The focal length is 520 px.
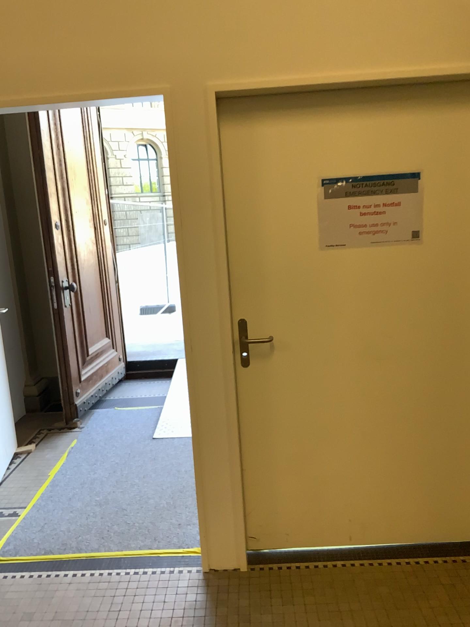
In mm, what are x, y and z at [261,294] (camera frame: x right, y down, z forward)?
(118, -54, 2211)

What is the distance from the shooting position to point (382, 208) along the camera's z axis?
2.14m

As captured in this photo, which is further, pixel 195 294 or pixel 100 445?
pixel 100 445

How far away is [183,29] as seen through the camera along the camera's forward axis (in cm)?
194

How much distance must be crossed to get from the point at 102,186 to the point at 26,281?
1.04 meters

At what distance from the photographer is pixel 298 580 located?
222 cm

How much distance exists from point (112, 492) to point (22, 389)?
1684mm

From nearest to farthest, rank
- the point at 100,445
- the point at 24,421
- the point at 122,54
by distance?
the point at 122,54, the point at 100,445, the point at 24,421

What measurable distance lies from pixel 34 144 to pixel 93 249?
3.26 feet

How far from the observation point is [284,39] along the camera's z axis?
1938 mm

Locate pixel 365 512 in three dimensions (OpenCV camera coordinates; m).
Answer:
(0.59, 0.93, 2.38)

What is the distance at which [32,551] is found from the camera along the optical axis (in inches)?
98.2

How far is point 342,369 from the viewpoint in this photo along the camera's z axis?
7.42 feet

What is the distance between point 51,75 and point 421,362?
1.89 m

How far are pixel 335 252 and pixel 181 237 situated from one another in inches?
25.2

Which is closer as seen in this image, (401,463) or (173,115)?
(173,115)

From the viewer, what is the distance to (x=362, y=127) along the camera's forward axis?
2086 mm

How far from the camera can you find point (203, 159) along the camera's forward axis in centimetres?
203

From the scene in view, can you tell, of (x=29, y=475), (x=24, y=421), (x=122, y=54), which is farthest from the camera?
(x=24, y=421)

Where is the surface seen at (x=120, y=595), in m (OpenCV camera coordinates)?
(-0.48, 1.20, 2.19)

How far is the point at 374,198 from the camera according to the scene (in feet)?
6.99

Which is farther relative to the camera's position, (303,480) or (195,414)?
(303,480)

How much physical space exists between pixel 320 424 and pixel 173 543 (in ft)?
3.02
